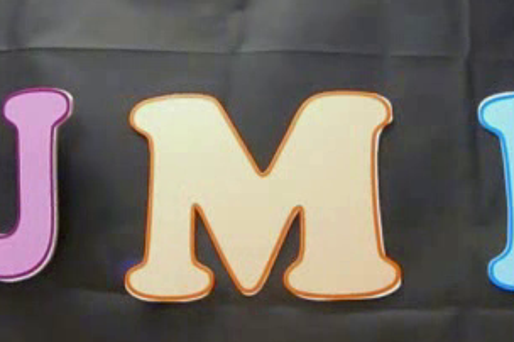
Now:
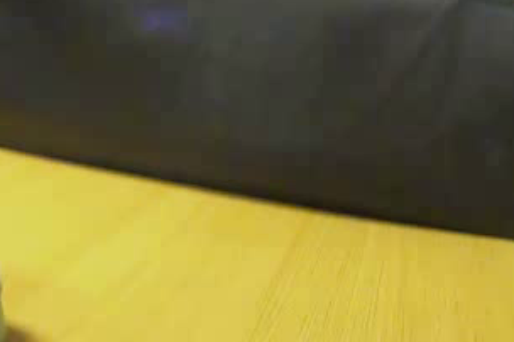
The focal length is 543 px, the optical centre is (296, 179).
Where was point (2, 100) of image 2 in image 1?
out of view
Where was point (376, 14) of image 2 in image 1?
[382, 336]
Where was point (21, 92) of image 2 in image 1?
out of view
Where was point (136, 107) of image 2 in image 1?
out of view
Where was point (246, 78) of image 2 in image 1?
out of view
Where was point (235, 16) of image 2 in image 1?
out of view
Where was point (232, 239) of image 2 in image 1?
out of view
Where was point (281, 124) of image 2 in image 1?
out of view
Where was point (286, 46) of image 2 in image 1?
out of view
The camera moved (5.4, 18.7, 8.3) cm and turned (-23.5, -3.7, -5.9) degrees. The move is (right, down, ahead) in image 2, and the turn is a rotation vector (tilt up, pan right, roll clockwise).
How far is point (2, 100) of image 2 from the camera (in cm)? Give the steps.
Match in image 1: out of view, so can't triangulate
Depth ~ 75.1 cm
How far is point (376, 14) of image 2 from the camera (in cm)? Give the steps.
Match in image 1: (382, 336)
Lens distortion: too large to triangulate
Depth ~ 65.4 cm
